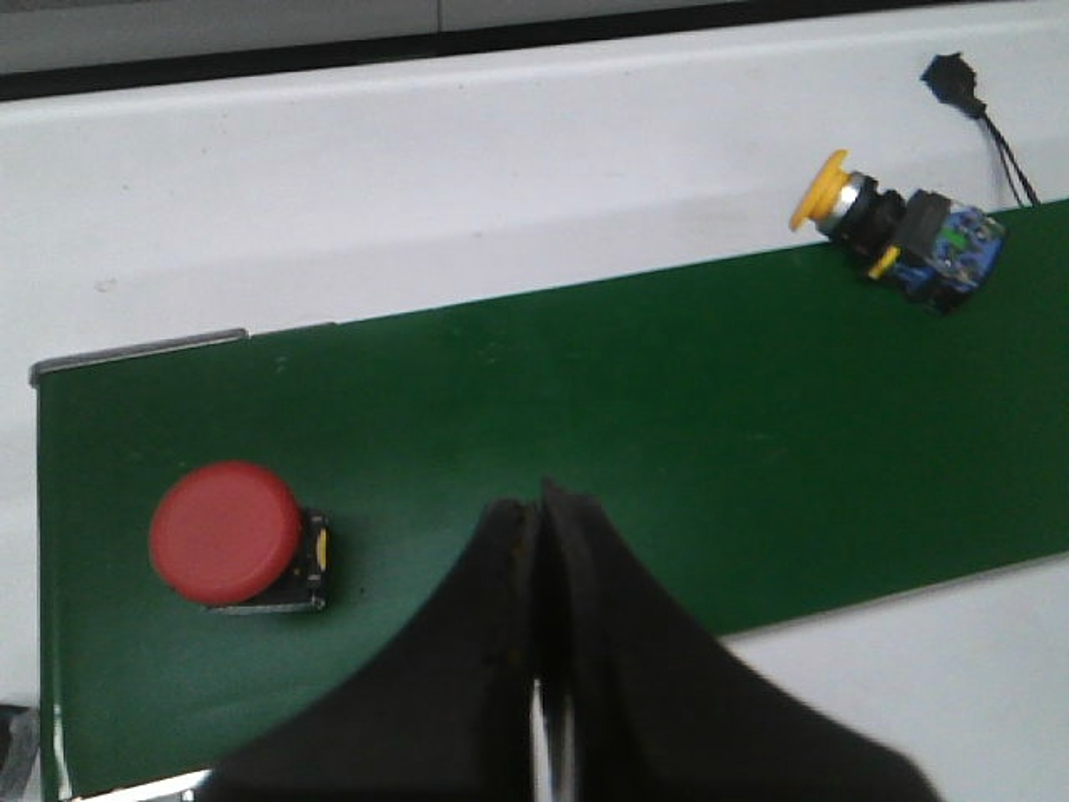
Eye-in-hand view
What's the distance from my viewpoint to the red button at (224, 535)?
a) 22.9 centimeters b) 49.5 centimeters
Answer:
a
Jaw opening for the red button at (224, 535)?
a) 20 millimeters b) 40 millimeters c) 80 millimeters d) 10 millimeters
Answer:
b
